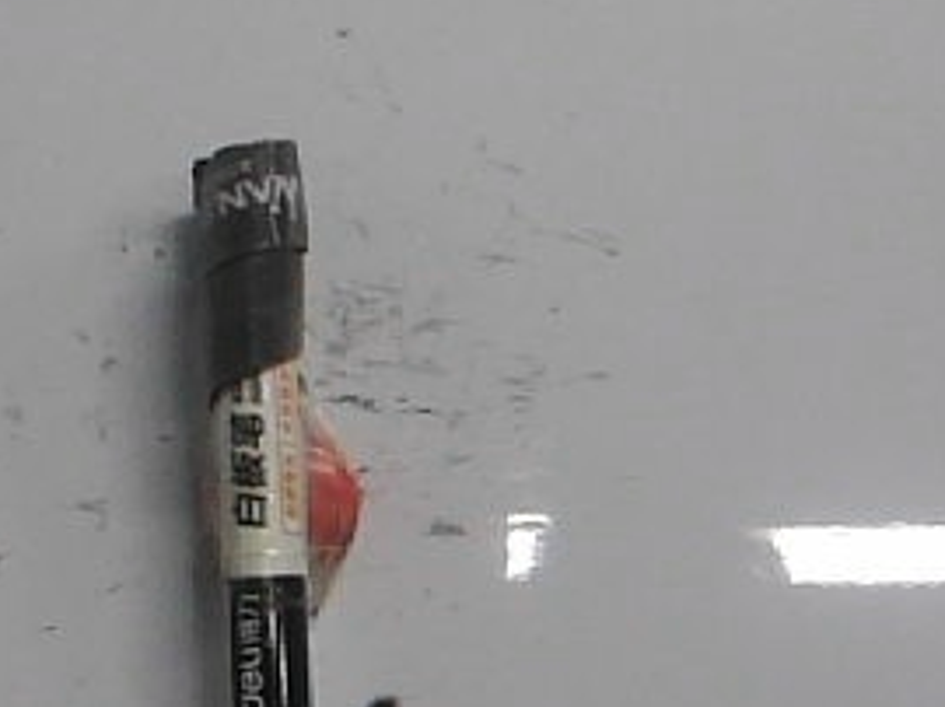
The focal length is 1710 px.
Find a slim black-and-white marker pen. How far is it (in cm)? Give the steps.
Location: (250, 201)
Opposite edges: (210, 452), (308, 446)
Apparent size = √((308 − 210)² + (452 − 446)²) = 98 px
True size ≈ 1.6 cm
Depth = focal length × true size / apparent size = 1710 × 1.6 / 98 = 27.9 cm
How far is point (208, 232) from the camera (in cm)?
29.1
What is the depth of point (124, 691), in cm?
32.8
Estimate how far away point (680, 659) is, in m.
0.329
